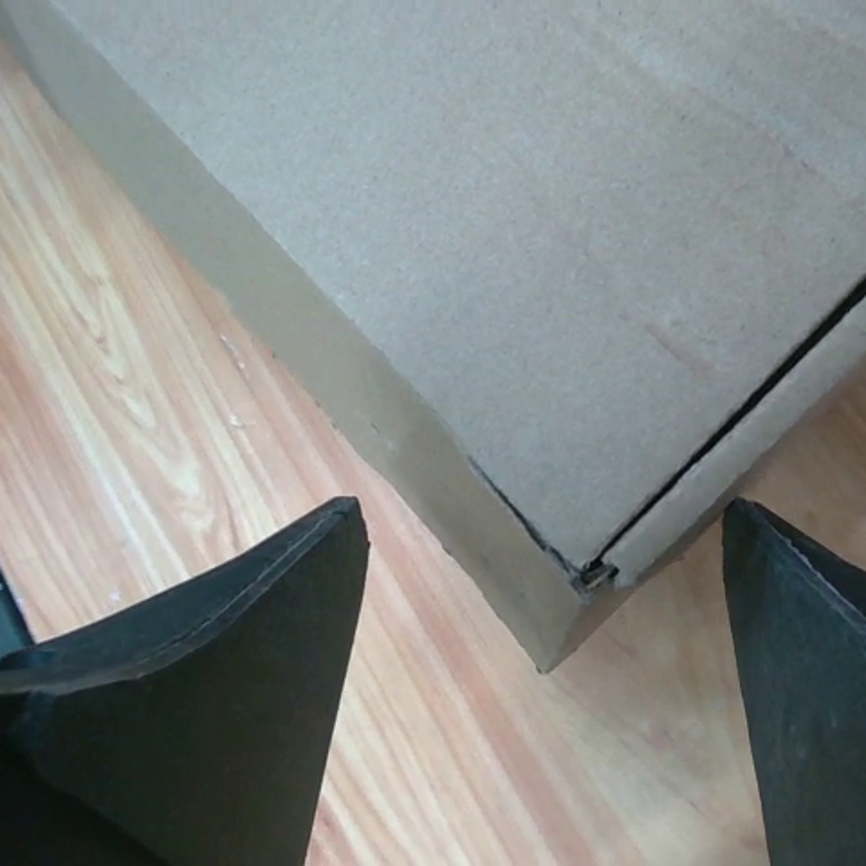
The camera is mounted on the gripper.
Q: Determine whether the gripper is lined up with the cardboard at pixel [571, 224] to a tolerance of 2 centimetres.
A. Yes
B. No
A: B.
